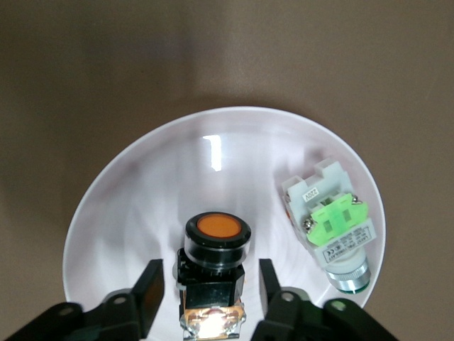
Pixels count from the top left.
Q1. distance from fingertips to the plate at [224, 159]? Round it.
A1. Approximately 0.07 metres

